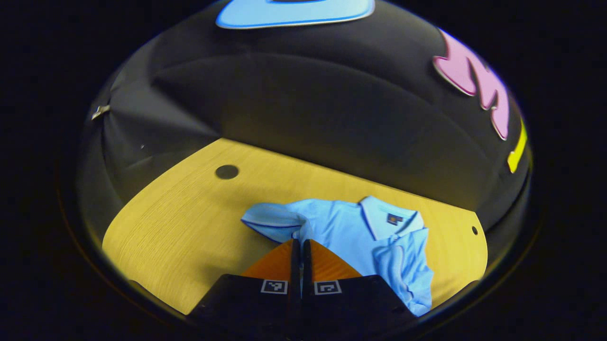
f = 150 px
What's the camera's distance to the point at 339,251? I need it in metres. That's 0.195m.
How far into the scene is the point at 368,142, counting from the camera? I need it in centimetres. I'd say 27.0cm.
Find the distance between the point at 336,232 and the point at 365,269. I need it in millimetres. They're about 86mm apart.
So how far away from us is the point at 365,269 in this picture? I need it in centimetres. Close to 16.8cm.
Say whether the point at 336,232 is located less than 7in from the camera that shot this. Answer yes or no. no
